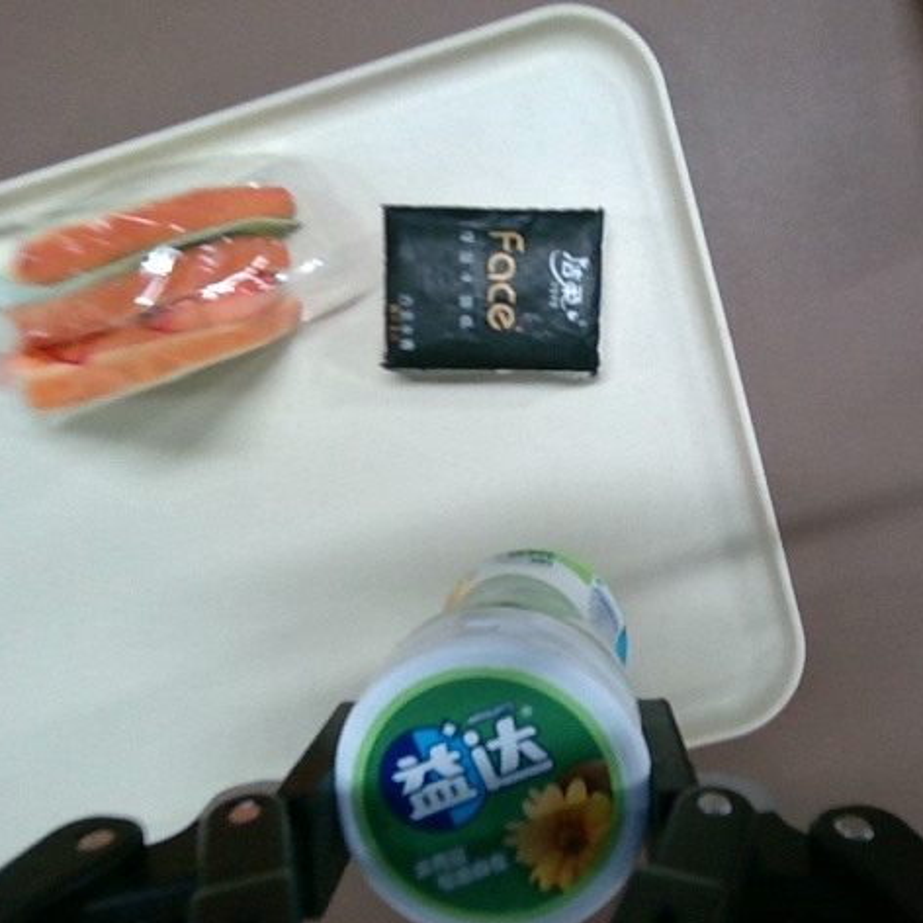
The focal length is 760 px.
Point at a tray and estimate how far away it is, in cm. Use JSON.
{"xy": [167, 575], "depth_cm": 29.4}
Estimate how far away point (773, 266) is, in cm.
27.1
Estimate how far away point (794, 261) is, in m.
0.270
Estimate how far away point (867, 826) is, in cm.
9.7
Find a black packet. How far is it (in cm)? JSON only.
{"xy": [493, 288], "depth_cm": 24.6}
